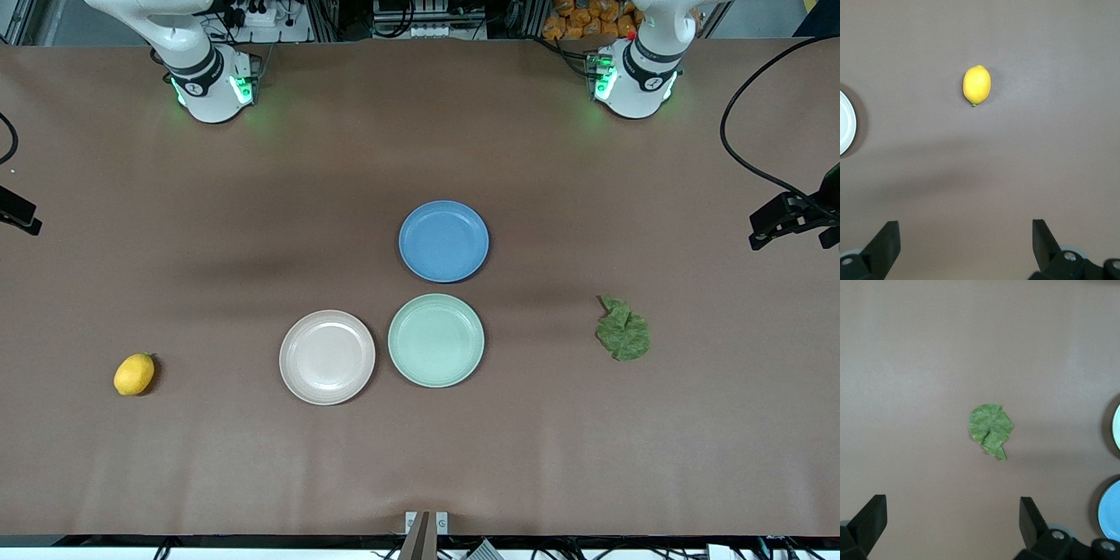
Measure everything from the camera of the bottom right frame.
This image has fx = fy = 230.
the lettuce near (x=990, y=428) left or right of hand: Right.
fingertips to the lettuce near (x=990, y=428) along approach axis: 0.412 m.
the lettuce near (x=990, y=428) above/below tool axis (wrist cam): Up by 0.011 m.
